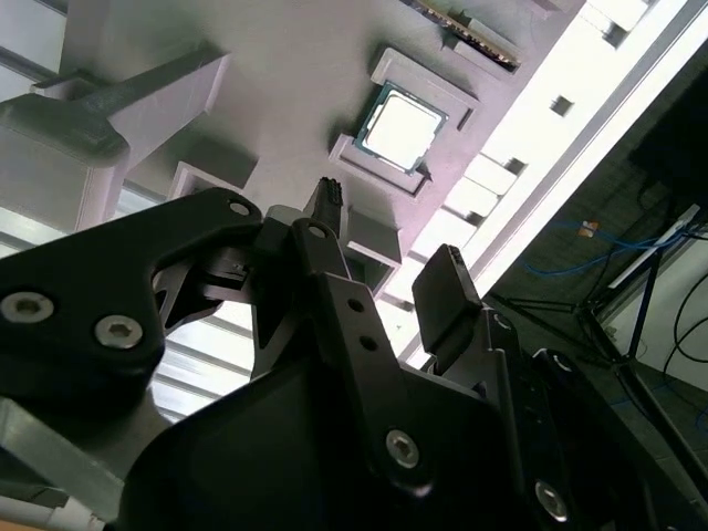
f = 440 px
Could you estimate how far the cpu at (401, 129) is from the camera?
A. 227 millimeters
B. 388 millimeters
A. 227 millimeters
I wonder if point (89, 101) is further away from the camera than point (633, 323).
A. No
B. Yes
A. No
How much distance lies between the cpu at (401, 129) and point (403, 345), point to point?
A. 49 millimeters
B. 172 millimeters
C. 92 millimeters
B. 172 millimeters
